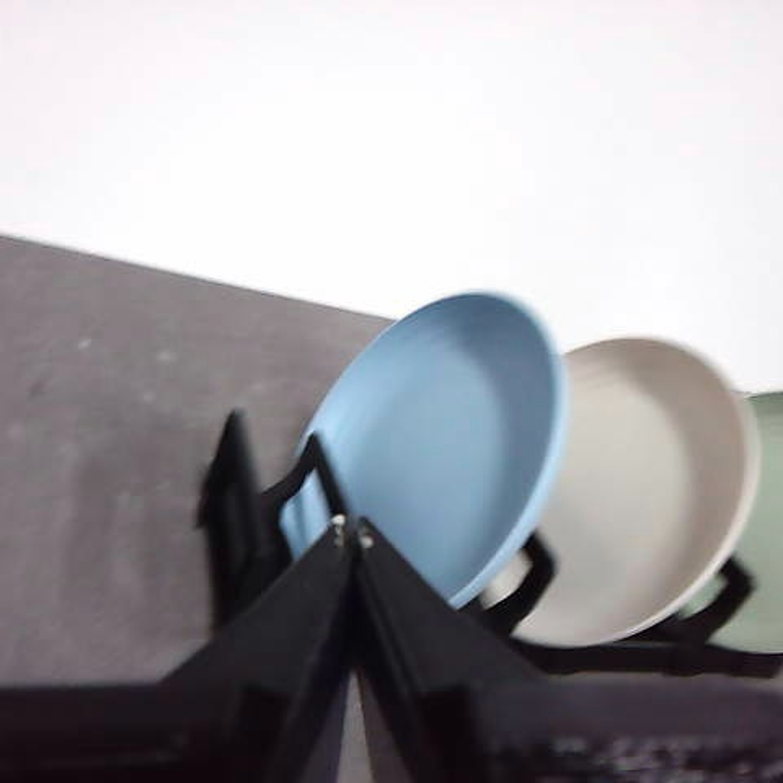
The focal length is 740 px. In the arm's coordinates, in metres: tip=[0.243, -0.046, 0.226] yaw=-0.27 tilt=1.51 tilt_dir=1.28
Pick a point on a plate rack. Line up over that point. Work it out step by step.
Plate rack: at (245, 511)
Spot straight below the gripper: below the picture
Error right in the picture ≈ -0.010 m
Error up in the picture ≈ 0.197 m
Picture right, in the arm's axes = (cos(yaw), sin(yaw)) = (cos(-0.27), sin(-0.27)) = (0.964, -0.267)
Picture up, in the arm's axes = (-sin(yaw), cos(yaw)) = (0.267, 0.964)
Move = error right * picture right + error up * picture up = -0.010 * (0.964, -0.267) + 0.197 * (0.267, 0.964) = (0.043, 0.193) m
New position = tip + move = (0.243, -0.046) + (0.043, 0.193) = (0.286, 0.147) m
Length of the move = sqrt(0.043^2 + 0.193^2) = 0.198 m
Lined up already (within 0.02 m)? 0.198 >= 0.02, so no
